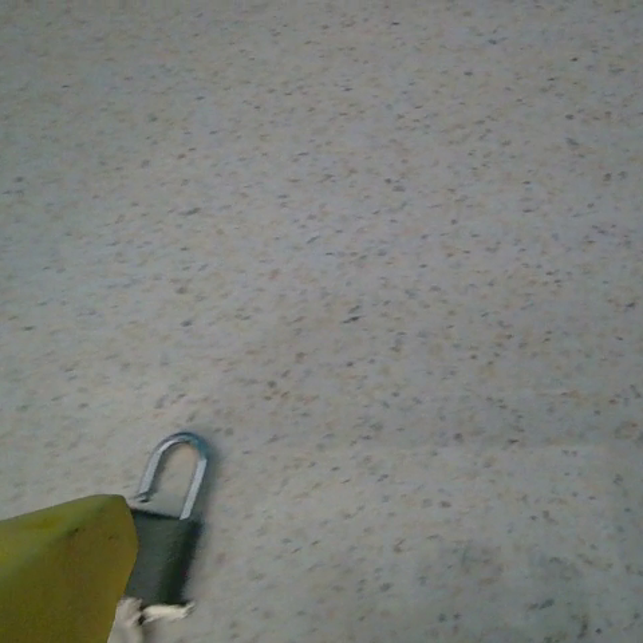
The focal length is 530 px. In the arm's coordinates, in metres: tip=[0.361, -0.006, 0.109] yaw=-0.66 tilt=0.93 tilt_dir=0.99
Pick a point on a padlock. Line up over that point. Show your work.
Padlock: pixel (166, 536)
Going straight down, the gripper lands at: (421, 556)
Error right in the picture ≈ -0.090 m
Error up in the picture ≈ 0.007 m
Picture right, in the arm's axes = (cos(yaw), sin(yaw)) = (cos(-0.66), sin(-0.66)) = (0.790, -0.613)
Picture up, in the arm's axes = (-sin(yaw), cos(yaw)) = (0.613, 0.790)
Move = error right × picture right + error up × picture up = -0.090 × (0.790, -0.613) + 0.007 × (0.613, 0.790) = (-0.067, 0.061) m
Goal = tip + move = (0.361, -0.006) + (-0.067, 0.061) = (0.294, 0.055) m
Length of the move = √((-0.067)² + 0.061²) = 0.091 m
Lined up before moving (within 0.02 m)? 0.091 ≥ 0.02, so no
